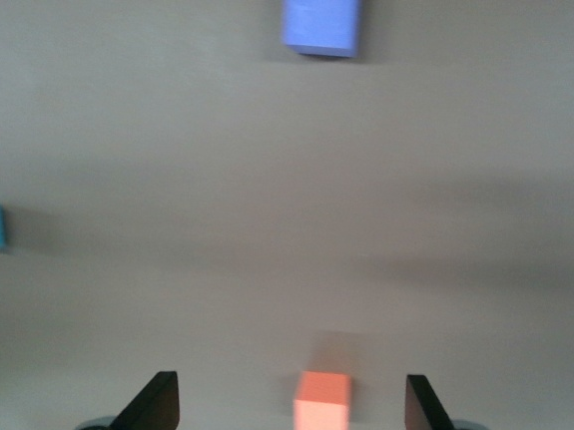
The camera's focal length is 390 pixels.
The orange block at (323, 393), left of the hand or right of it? right
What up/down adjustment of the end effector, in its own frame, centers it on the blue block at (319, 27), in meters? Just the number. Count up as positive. 0.223
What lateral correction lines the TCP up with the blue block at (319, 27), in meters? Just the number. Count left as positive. -0.012
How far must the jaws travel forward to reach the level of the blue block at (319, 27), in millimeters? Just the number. 194
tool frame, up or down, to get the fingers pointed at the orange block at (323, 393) down
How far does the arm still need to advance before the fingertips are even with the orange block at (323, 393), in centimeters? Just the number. 30.5
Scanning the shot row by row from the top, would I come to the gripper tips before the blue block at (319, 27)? no
